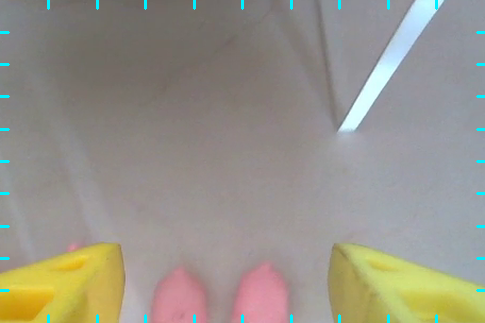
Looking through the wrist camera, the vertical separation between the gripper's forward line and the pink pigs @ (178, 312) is 123 millimetres down.
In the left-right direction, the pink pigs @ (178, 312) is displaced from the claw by 25 millimetres left.
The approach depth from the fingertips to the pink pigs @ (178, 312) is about 83 millimetres.
